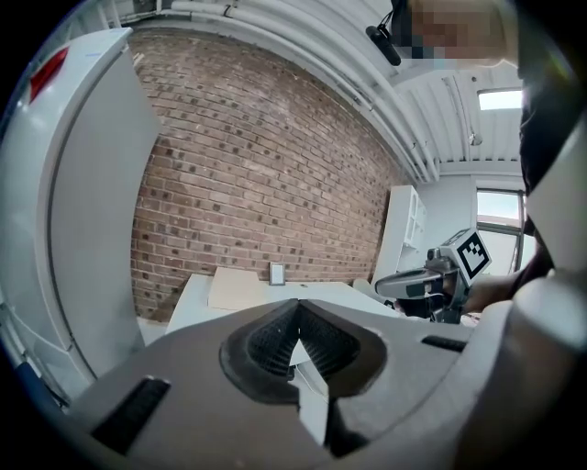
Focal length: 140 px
How much larger is the depth of point (283, 221) than that of point (408, 303)?
Answer: 720 mm
What's the depth to point (312, 207)?
Answer: 994 mm
How much farther than point (321, 205) is point (415, 246) from the camera?
Answer: 508 mm
Depth check: which is nearer the camera, point (200, 308) or point (209, 184)?
Answer: point (200, 308)
So how far is point (415, 246) from point (312, 207)?
Answer: 1649 mm
